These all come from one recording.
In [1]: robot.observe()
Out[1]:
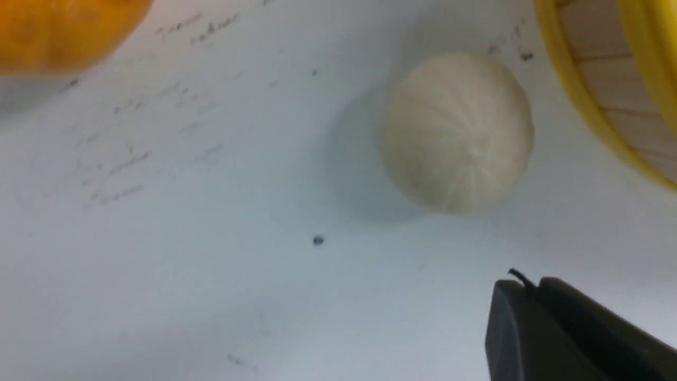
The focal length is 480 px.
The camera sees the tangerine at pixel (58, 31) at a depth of 0.127 m.
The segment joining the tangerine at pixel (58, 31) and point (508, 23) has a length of 0.145 m.
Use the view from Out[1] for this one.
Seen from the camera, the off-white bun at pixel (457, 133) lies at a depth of 0.147 m.
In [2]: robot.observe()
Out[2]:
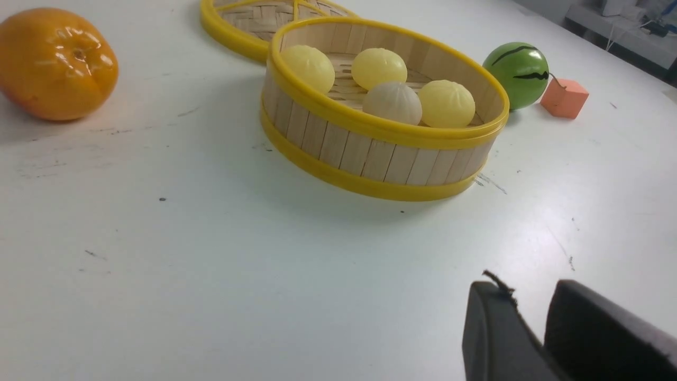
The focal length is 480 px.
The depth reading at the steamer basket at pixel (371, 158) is 0.367 m.
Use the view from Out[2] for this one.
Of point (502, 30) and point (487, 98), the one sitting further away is point (502, 30).
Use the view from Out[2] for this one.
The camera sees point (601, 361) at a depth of 0.092 m.
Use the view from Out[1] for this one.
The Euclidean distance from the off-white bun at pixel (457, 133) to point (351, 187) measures 0.055 m.
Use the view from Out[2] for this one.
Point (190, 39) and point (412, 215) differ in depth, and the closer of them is point (412, 215).
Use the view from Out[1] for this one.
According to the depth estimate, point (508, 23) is 0.175 m from the camera.
